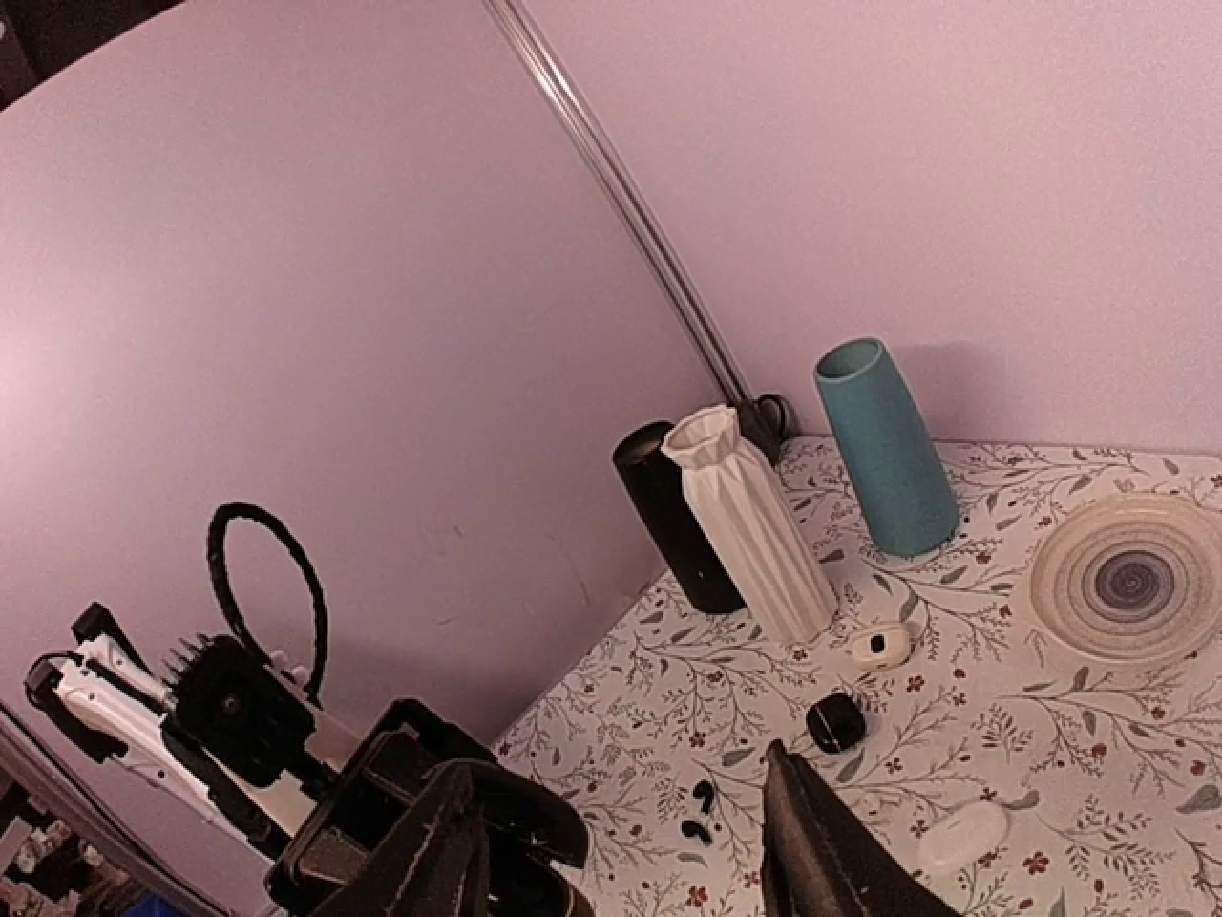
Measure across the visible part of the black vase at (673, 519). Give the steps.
Actual size ≈ 21.5 cm
Endpoints: (638, 431), (710, 612)
Size in pixels = √((710 - 638)² + (612 - 431)²) = 195 px
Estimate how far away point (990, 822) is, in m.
0.343
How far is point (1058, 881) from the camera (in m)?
0.284
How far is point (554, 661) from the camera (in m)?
0.834
